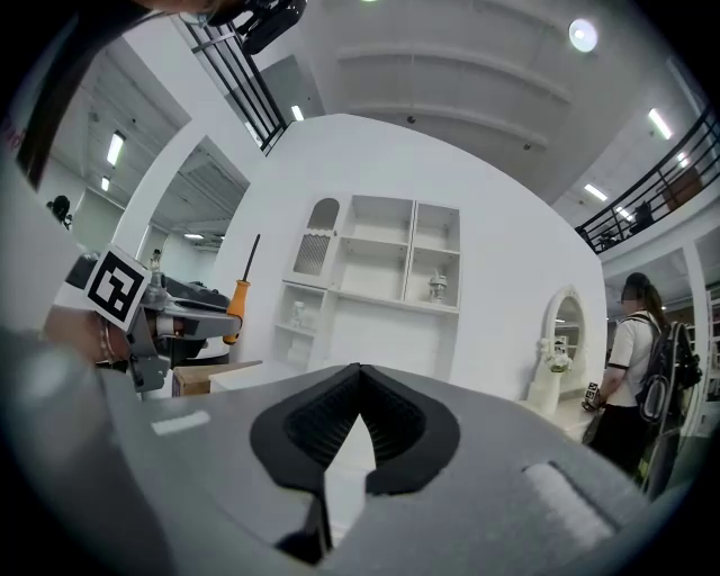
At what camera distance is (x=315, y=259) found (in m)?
0.91

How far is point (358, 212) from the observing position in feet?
3.71

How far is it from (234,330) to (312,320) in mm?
906

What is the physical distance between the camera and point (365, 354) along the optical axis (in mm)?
980

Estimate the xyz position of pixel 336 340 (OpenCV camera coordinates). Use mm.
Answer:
(-146, 355, 1028)

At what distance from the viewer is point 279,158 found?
5.311ft

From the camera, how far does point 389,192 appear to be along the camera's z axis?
1.21m

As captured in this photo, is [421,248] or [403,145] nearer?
[421,248]

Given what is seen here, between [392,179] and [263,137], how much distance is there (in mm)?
2038

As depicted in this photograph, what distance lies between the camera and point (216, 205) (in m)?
2.35

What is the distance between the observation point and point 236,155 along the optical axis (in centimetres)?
132.4

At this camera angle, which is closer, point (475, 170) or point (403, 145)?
point (475, 170)

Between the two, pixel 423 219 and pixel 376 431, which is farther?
pixel 423 219

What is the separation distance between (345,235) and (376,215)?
34.8 centimetres

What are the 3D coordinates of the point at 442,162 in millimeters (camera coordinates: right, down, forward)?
(730, -1075, 1228)

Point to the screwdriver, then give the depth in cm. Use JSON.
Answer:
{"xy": [236, 300], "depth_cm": 20.3}

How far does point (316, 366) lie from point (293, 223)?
1.09 metres

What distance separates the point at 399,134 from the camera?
4.600ft
